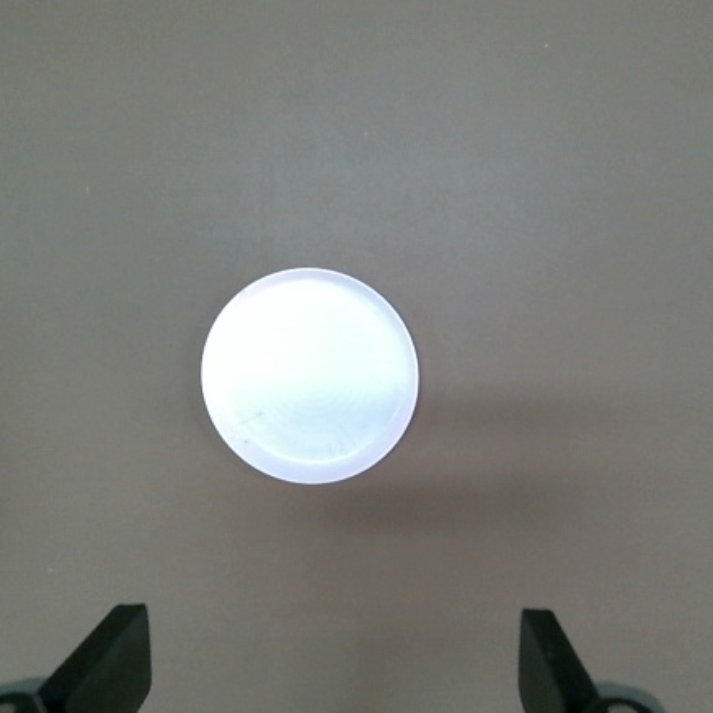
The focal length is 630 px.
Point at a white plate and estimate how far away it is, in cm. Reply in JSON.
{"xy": [307, 359], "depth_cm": 54.9}
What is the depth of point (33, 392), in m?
0.564
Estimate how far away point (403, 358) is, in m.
0.537
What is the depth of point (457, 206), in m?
0.527
